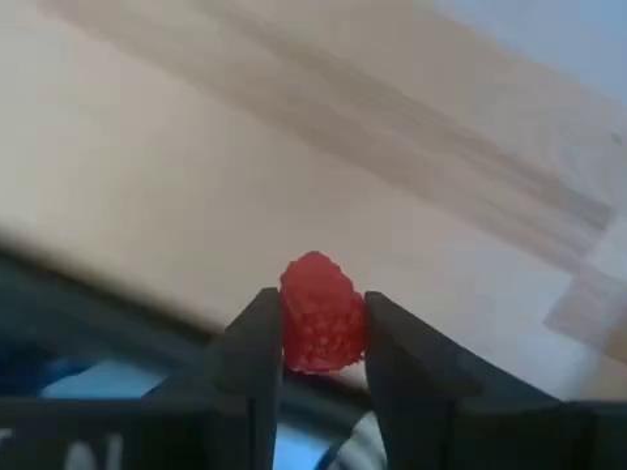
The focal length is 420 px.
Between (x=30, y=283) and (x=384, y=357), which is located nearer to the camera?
(x=384, y=357)

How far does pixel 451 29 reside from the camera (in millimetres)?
134

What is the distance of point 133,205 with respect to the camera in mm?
140

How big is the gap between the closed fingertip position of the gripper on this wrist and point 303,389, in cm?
6.4

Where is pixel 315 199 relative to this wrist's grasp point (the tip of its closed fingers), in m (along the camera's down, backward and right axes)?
(-0.031, -0.036, -0.003)

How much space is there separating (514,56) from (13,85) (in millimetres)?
159

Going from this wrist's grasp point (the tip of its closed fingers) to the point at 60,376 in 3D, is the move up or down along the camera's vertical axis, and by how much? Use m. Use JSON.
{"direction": "down", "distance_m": 0.033}

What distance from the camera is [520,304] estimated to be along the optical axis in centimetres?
16.4

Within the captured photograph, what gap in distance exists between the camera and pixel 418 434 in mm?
70

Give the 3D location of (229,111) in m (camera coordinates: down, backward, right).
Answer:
(-0.040, -0.135, -0.027)

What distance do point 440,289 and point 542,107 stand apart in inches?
2.76

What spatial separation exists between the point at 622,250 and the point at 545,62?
7.6 cm

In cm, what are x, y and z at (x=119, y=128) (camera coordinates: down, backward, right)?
(-3.4, -13.3, -6.3)

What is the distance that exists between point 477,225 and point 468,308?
33mm

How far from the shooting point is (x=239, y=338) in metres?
0.07

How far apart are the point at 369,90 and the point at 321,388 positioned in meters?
0.11

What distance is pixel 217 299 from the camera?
153mm

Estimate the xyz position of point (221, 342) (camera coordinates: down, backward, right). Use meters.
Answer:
(0.019, -0.072, -0.016)

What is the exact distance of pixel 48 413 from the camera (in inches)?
1.31

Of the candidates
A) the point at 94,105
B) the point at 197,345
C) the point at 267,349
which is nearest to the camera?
the point at 267,349

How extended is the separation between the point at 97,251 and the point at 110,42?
69 millimetres

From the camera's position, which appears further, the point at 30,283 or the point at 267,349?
the point at 30,283

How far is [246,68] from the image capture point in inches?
5.19

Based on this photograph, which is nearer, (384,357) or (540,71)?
(384,357)

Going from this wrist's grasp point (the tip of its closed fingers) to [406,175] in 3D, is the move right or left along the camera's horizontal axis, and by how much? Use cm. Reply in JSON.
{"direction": "right", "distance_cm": 2.8}

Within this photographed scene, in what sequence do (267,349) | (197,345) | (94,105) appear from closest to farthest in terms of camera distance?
(267,349) → (94,105) → (197,345)

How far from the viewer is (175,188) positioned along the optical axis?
5.51 inches
